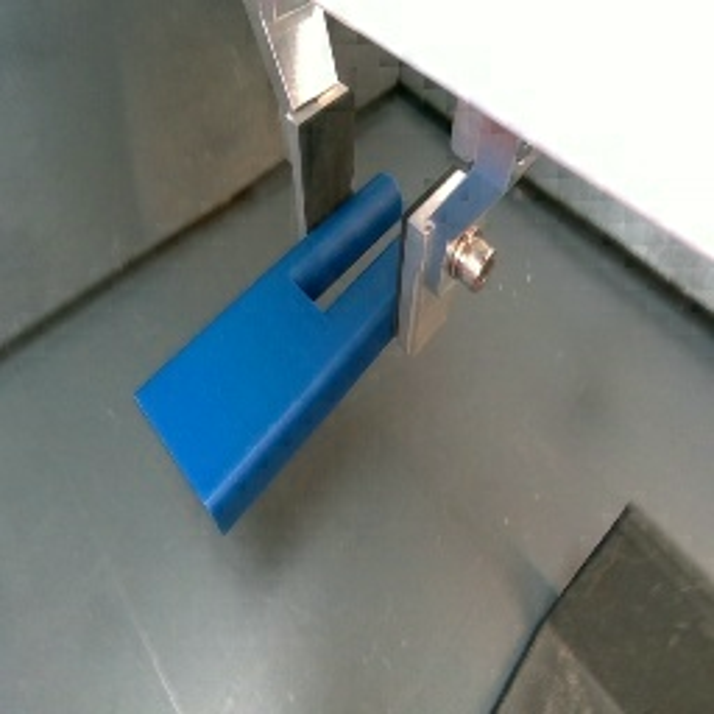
is the camera less than 8.2 inches away from the surface at (285, 575)
(Y/N) Answer: Y
is the camera less than 10 inches away from the surface at (171, 679)
(Y/N) Answer: Y
depth from camera for the surface at (297, 269) Answer: 5.4 inches
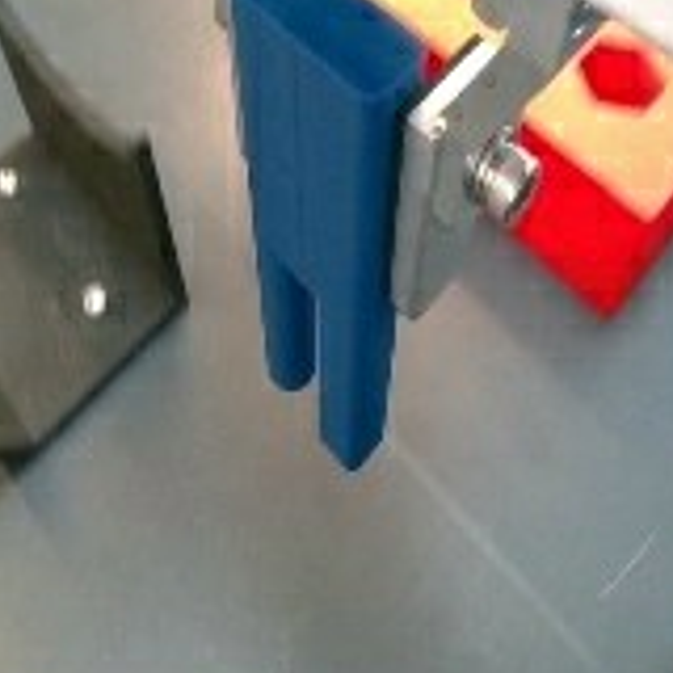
is the camera less than 20 inches away from the surface at (140, 27)
(Y/N) Answer: Y
is the camera less than 20 inches away from the surface at (2, 464)
(Y/N) Answer: Y
depth from camera for the surface at (498, 595) Answer: 9.2 inches
